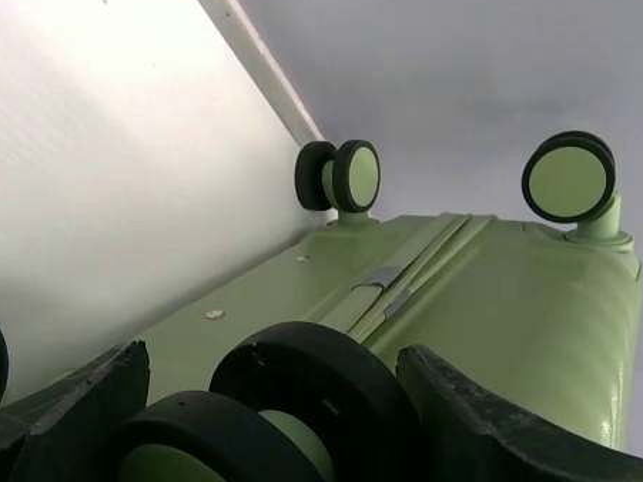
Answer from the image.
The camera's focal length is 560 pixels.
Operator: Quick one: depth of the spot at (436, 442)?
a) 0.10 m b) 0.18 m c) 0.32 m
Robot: a) 0.10 m
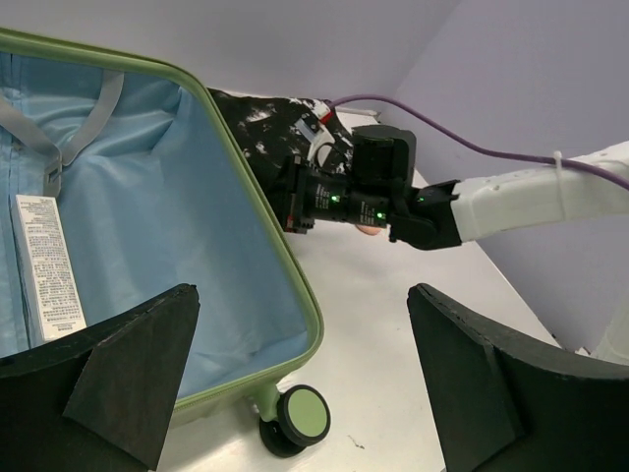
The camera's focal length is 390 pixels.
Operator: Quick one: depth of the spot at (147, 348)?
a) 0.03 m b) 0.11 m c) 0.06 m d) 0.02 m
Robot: b) 0.11 m
